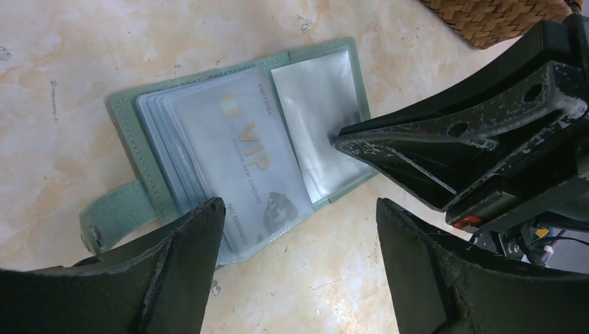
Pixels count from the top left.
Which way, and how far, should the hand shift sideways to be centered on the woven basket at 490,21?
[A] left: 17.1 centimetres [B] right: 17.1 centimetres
[B]
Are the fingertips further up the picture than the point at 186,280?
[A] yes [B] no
[A]
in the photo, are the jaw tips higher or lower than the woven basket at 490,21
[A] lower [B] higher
[A]
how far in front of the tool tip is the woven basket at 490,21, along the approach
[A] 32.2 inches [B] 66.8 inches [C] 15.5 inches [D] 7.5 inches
[D]
